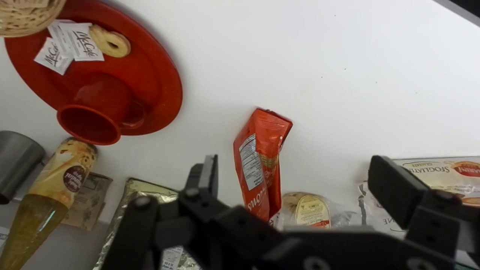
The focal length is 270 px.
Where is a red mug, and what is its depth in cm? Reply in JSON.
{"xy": [104, 111], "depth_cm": 39.0}
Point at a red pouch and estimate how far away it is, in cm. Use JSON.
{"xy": [262, 135], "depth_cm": 43.2}
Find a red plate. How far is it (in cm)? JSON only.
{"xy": [145, 69], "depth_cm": 42.0}
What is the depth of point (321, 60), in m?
0.384
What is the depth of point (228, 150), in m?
0.555
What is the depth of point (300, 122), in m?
0.475
